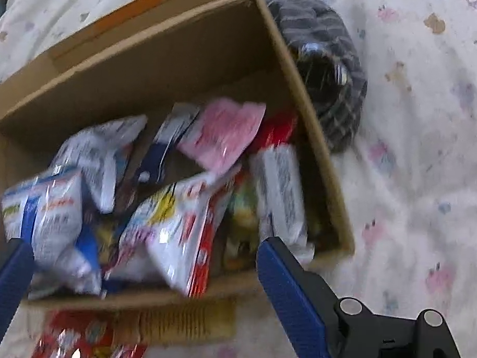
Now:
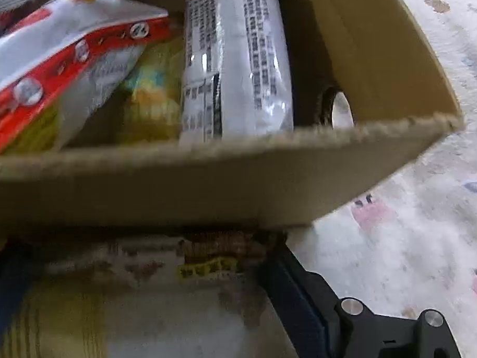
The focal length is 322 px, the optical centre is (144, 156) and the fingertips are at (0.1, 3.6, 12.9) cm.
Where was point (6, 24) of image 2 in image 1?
[130, 150]
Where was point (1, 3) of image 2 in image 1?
[123, 140]
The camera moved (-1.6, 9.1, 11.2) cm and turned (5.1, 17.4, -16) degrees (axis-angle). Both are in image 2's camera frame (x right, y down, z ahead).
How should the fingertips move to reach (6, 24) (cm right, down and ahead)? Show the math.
Same point in image 1: (130, 150)
Lens distortion: too large to triangulate
Depth ≈ 18.5 cm
Right of the camera ≈ -9.1 cm
Down from the camera ≈ -8.6 cm
Offset = (right, down, depth) − fingertips = (-9.1, -8.6, 18.5) − (0.1, 3.6, 12.9) = (-9.2, -12.2, 5.6) cm
Between the fingers? no
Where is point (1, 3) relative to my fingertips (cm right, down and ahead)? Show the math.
Same point in image 1: (123, 140)
Lens distortion: too large to triangulate
Depth ≈ 17.4 cm
Right of the camera ≈ -9.1 cm
Down from the camera ≈ -9.7 cm
Offset = (right, down, depth) − fingertips = (-9.1, -9.7, 17.4) − (0.1, 3.6, 12.9) = (-9.2, -13.3, 4.5) cm
Between the fingers? no
